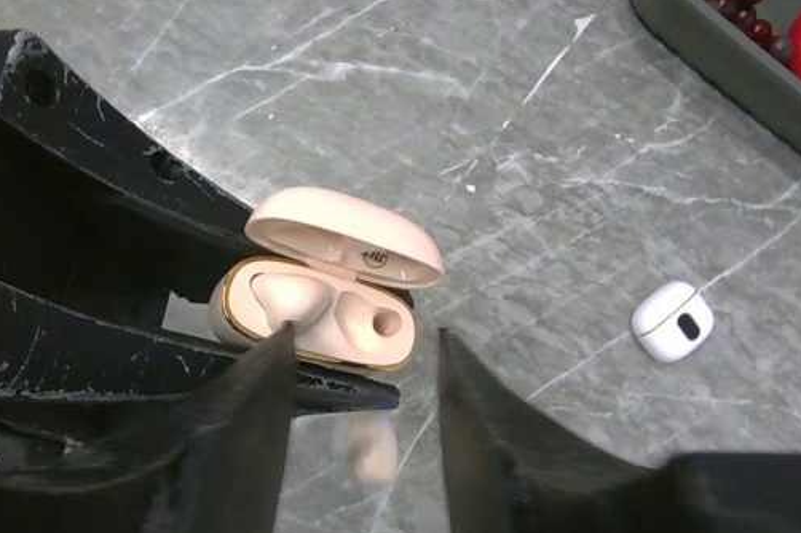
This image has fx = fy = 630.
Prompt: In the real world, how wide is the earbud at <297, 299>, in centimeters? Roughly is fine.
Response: about 1 cm

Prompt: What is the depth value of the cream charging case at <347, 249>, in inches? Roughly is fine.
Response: about 6 in

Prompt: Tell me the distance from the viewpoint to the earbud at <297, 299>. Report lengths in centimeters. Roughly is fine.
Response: about 15 cm

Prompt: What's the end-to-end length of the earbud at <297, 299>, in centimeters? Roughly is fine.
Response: about 2 cm

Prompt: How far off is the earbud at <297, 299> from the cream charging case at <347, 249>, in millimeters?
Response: about 20 mm

